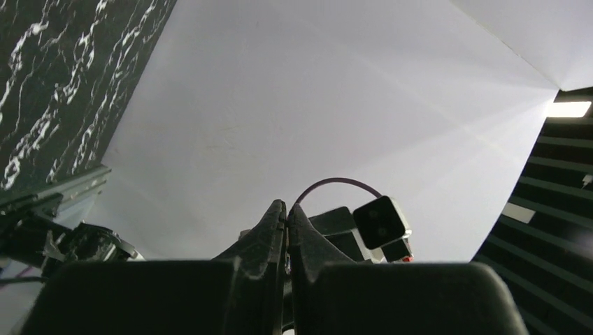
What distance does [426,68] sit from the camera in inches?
29.73

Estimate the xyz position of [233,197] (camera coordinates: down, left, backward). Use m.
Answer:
(0.067, 0.139, -0.739)

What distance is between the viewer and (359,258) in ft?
0.874

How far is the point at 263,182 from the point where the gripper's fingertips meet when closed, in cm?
59.9

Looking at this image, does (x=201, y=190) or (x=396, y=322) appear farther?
(x=201, y=190)

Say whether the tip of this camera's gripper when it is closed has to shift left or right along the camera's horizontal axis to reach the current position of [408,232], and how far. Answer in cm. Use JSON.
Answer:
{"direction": "right", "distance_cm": 11.3}

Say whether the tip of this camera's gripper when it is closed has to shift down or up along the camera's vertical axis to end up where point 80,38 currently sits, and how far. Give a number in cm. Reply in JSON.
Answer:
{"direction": "up", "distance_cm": 17.5}

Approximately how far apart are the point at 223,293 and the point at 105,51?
508 millimetres

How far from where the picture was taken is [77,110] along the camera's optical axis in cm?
43.0

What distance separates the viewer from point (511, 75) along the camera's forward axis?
78.3cm

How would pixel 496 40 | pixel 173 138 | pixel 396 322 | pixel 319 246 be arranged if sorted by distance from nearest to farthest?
pixel 396 322 < pixel 319 246 < pixel 173 138 < pixel 496 40

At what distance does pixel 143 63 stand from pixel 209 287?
659mm

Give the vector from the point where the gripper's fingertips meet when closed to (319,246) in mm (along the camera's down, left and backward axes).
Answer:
(5, -11, 60)

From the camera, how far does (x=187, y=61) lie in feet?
2.182

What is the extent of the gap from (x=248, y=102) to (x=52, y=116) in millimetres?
394

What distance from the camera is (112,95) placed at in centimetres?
52.6

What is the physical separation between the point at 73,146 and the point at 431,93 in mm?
778

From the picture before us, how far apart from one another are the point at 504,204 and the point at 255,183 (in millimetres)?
709

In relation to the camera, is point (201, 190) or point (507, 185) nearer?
point (201, 190)

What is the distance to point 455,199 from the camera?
0.829m

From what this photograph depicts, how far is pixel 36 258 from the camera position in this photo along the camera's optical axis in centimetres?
40.4

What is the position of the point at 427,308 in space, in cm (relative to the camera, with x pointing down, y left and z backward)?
(1.4, -1.4, -3.1)

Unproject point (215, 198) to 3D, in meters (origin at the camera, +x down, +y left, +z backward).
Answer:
(0.068, 0.184, -0.732)

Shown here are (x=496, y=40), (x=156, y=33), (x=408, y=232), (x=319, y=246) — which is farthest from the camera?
(x=496, y=40)

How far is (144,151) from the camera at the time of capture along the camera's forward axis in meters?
0.687

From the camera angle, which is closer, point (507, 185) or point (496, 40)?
point (496, 40)

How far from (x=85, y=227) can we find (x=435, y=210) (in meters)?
0.800
